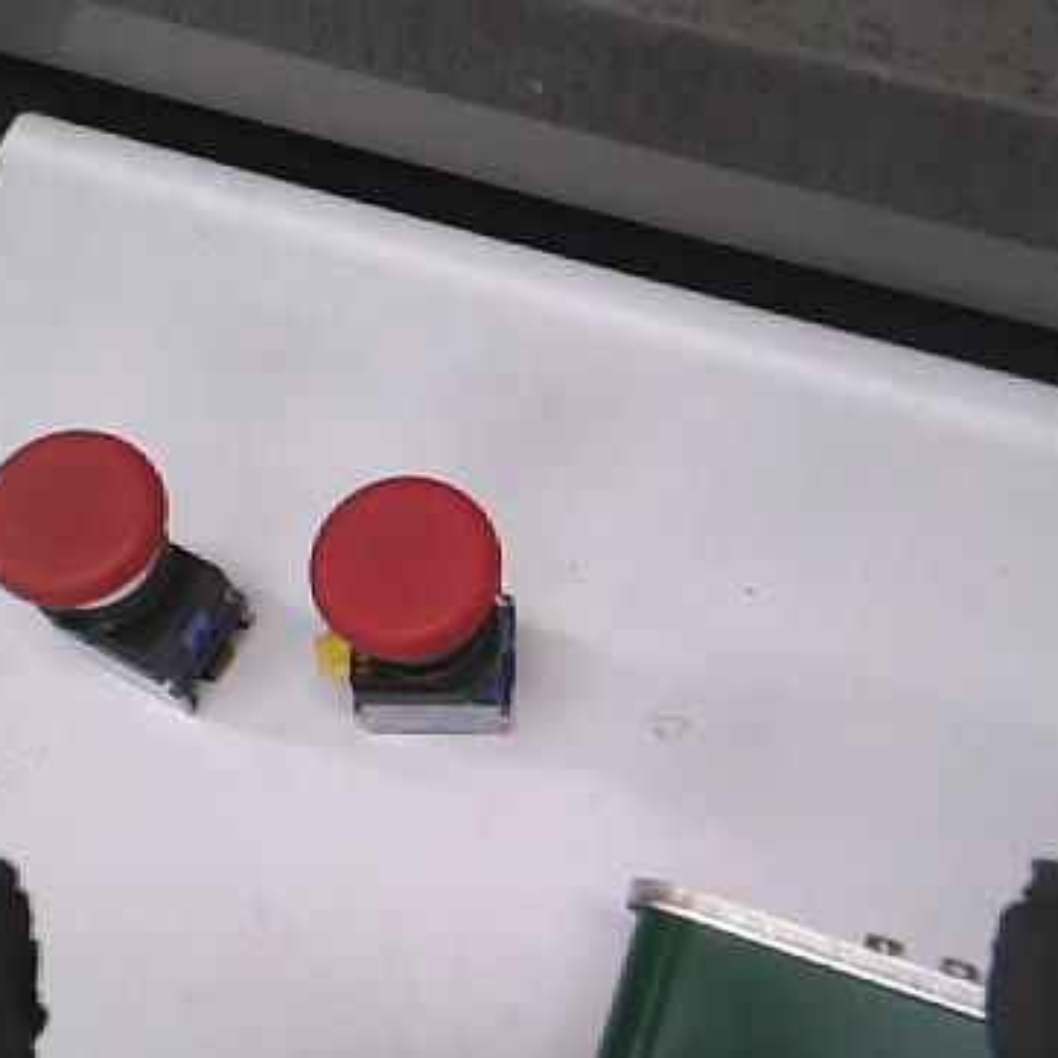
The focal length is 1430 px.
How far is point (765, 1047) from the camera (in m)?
0.25
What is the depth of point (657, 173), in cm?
35.0
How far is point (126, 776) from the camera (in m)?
0.34
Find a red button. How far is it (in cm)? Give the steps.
Pixel: (406, 555)
Endpoints: (310, 569), (499, 569)
Apparent span = 499 − 310 = 189 px
True span ≈ 3.7 cm
Depth = focal length × true span ÷ apparent span = 1430 × 3.7 ÷ 189 = 28.0 cm
